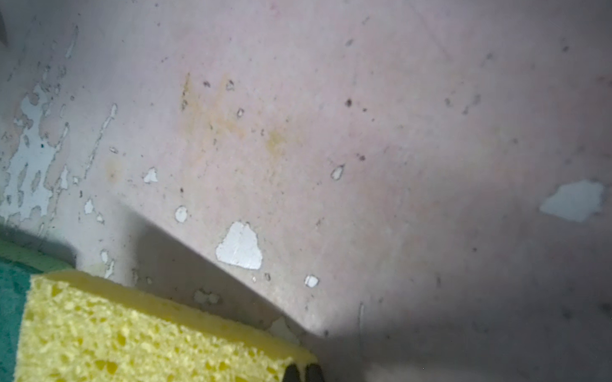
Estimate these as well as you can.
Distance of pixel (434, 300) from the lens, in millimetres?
83 millimetres.

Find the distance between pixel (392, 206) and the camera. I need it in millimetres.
88 millimetres.

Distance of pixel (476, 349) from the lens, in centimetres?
7.8 centimetres.

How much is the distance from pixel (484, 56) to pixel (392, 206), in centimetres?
4.4 centimetres.

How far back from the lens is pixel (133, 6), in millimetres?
130 millimetres.

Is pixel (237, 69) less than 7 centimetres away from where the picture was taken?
No.

